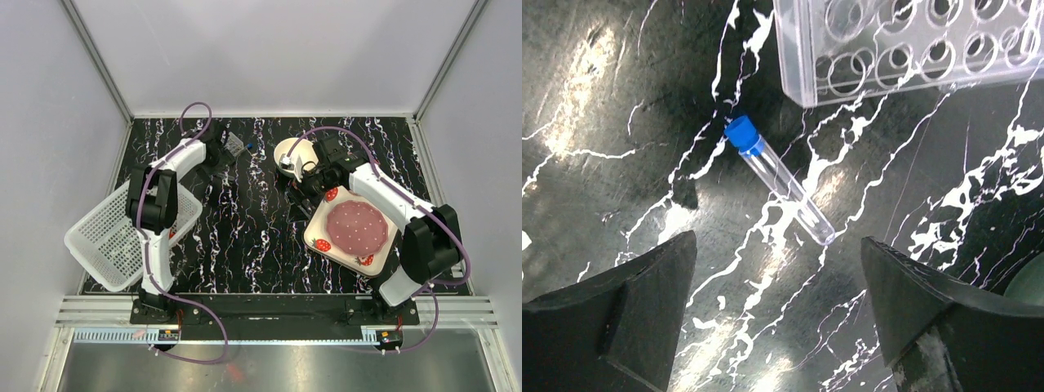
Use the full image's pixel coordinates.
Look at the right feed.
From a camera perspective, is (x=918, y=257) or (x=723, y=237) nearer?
(x=723, y=237)

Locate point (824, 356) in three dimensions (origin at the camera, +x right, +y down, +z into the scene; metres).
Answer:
(0.032, 0.123, 0.248)

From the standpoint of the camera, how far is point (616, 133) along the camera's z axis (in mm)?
140

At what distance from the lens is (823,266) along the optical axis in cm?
20.3

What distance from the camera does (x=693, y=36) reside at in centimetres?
12.9

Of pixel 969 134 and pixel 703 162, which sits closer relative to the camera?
pixel 703 162

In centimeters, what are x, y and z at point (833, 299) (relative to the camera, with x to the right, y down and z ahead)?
(3.4, 6.9, 22.0)

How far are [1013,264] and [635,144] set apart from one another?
278mm

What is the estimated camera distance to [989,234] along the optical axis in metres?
0.224

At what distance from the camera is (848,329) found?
23.9 cm

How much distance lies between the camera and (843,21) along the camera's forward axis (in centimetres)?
13.5

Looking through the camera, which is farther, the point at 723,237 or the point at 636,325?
the point at 723,237

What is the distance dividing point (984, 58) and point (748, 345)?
0.731 ft

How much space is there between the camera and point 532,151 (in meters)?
0.136

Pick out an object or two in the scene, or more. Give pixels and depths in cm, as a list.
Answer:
- black marbled worktop (621, 163): 14.6 cm

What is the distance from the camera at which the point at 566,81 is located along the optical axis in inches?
4.98

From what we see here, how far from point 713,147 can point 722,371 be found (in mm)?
169

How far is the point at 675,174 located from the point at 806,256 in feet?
0.300
